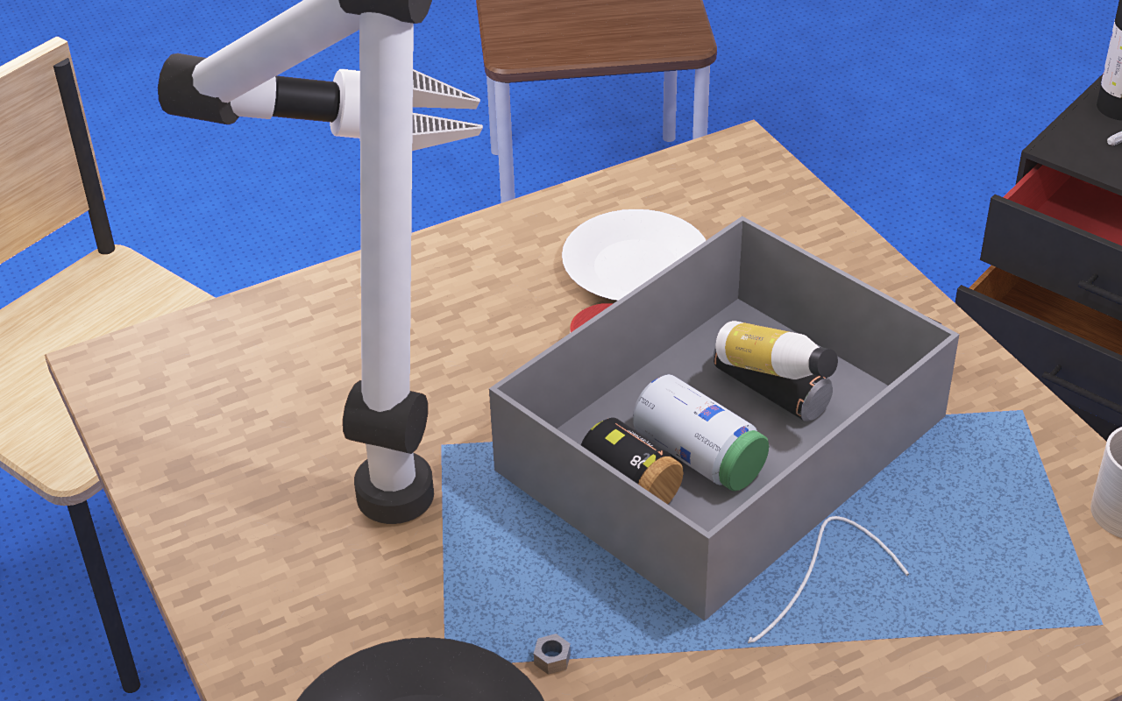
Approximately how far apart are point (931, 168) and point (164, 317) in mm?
2134

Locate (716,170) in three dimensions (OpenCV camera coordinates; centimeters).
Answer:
(20.2, -23.4, 228.2)

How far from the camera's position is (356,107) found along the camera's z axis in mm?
1797

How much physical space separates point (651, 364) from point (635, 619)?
1.213 ft

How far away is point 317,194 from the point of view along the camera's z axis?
374.7 centimetres

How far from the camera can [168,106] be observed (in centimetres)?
176.7

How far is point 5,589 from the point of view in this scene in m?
2.937

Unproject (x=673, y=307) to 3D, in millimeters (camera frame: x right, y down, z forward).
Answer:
(127, -49, 1983)

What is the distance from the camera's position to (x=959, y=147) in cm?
382.2

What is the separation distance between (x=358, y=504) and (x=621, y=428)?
28.6 centimetres

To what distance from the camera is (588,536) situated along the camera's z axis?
1.806 meters

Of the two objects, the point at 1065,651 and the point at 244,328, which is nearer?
the point at 1065,651

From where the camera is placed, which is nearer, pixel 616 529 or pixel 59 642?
pixel 616 529

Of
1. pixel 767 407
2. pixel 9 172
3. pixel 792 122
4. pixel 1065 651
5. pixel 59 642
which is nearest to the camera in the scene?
pixel 1065 651

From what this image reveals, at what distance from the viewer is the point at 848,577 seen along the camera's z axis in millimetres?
1760

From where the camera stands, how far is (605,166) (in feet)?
12.467

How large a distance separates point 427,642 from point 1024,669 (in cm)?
57.0
